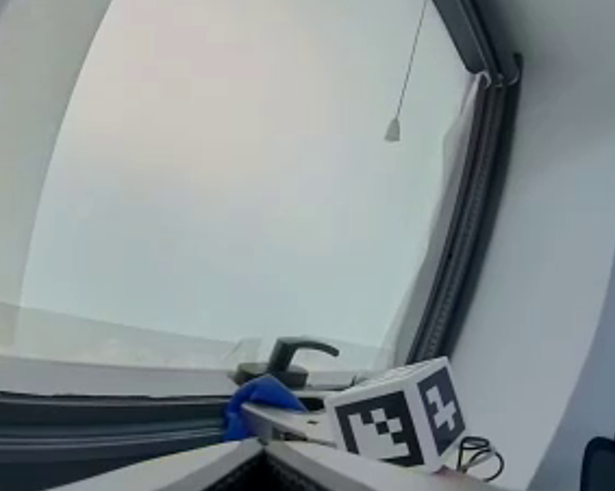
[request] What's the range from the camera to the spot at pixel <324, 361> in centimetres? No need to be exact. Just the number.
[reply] 51
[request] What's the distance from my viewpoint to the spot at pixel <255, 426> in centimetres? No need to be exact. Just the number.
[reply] 28
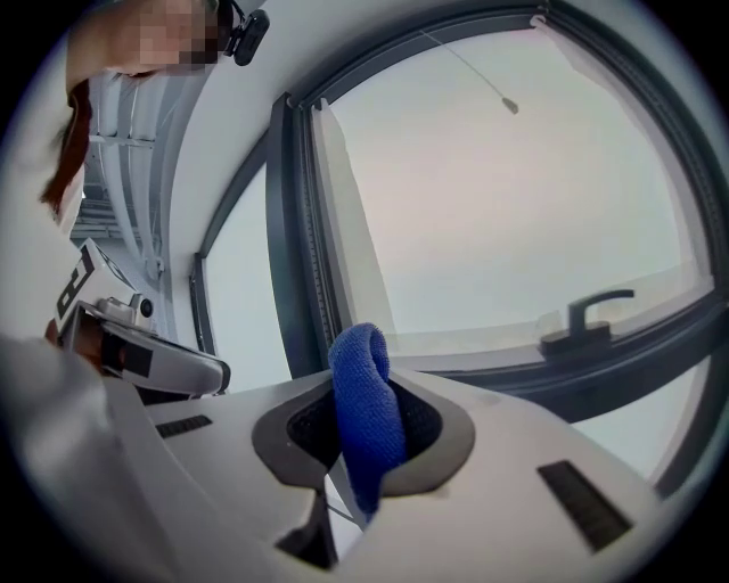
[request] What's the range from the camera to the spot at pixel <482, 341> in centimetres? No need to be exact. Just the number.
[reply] 24
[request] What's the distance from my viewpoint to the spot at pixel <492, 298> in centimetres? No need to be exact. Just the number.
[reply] 23
